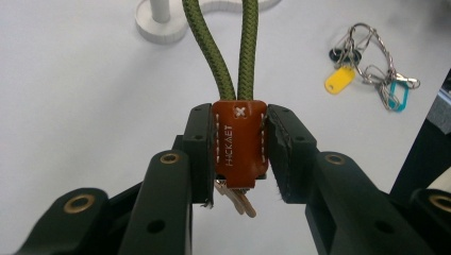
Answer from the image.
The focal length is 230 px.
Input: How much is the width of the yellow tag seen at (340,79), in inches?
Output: About 0.9 inches
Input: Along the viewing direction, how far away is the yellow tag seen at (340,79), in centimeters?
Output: About 29.4 centimeters
